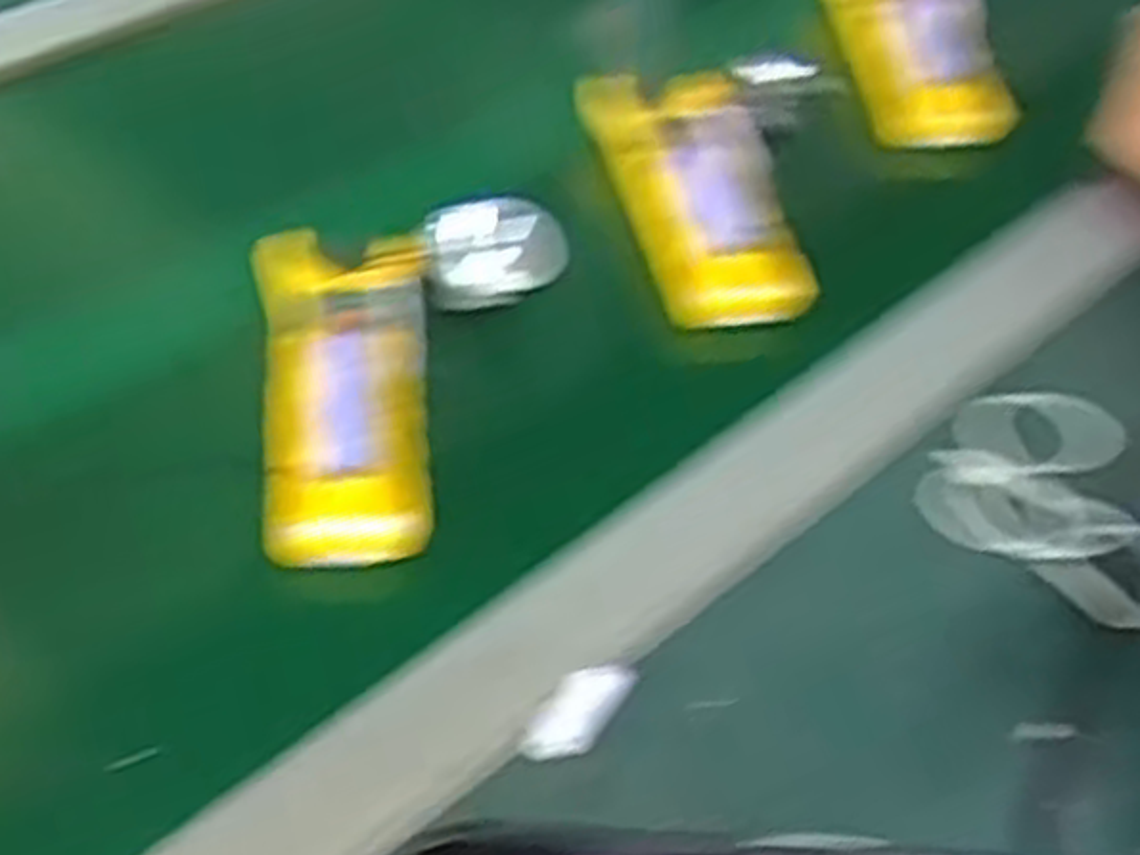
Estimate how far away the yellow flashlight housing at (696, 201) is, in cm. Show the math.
Edges: (629, 75), (741, 328)
True size ≈ 12.4 cm
Size in the image = sqrt((741 - 629)^2 + (328 - 75)^2) = 277 px
Focal length ≈ 1410 px
Distance from the camera = focal length * true size / size in the image = 1410 * 12.4 / 277 = 63.1 cm
